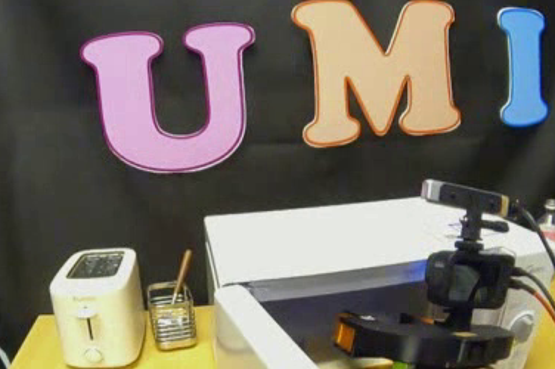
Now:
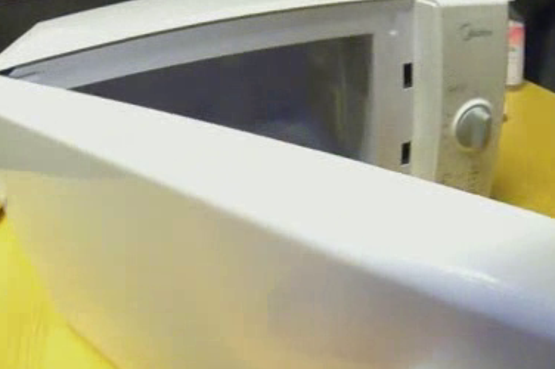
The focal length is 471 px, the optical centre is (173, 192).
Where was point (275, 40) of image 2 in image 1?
[417, 279]
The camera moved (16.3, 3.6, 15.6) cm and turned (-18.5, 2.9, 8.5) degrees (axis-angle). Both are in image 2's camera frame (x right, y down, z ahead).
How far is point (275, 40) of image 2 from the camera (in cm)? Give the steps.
In image 1: (417, 279)
Lens distortion: too large to triangulate
Estimated depth ~ 29.3 cm
